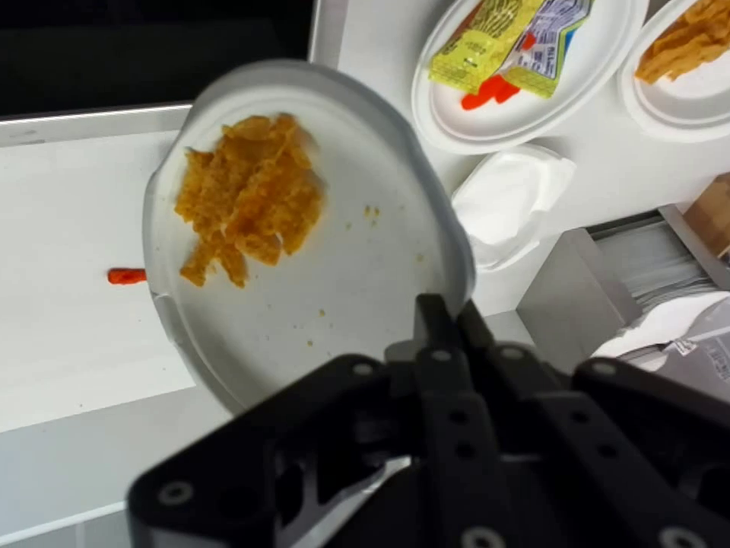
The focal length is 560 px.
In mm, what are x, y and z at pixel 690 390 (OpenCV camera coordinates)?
(67, 24, 118)

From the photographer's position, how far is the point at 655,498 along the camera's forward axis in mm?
78

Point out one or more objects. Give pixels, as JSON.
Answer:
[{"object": "plate", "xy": [375, 266]}]

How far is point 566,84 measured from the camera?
382mm

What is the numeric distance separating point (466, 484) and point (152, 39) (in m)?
0.27

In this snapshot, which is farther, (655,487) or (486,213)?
(486,213)

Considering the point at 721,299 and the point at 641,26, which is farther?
the point at 721,299

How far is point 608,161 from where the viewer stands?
0.50m

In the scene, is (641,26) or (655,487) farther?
(641,26)

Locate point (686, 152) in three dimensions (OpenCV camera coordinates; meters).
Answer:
(0.300, -0.114, 0.538)

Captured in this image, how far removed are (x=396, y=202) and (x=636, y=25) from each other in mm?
275

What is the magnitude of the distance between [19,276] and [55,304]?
0.04 meters

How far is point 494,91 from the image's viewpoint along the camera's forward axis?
14.53 inches

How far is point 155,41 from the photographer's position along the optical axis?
27.2 cm

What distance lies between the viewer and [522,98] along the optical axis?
0.39 meters

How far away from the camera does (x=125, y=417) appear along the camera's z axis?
0.56 m

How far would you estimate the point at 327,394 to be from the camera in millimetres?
110

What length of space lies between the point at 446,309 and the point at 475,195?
314mm
